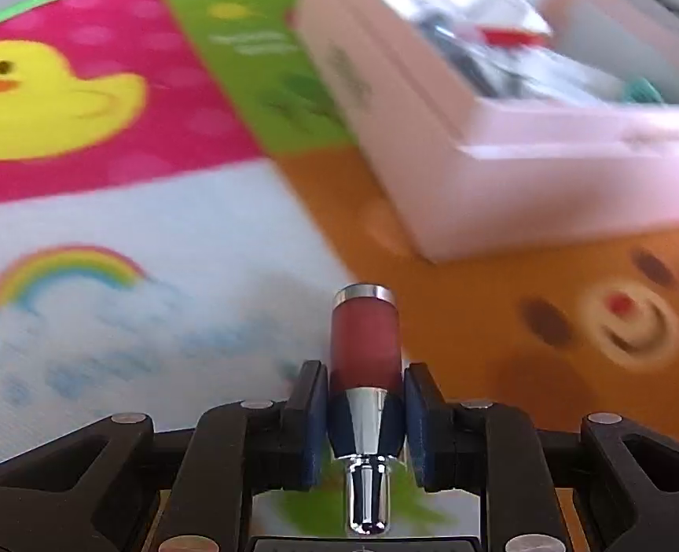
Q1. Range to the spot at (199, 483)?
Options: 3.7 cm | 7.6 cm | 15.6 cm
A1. 7.6 cm

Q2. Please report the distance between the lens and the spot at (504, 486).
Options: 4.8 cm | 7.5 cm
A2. 7.5 cm

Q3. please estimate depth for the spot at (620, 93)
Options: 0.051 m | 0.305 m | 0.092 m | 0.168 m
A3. 0.305 m

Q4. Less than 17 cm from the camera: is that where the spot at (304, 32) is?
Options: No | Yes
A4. No

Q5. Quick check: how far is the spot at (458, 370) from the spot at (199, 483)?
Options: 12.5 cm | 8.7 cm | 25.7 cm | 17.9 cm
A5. 12.5 cm

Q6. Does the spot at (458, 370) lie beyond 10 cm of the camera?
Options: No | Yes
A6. Yes

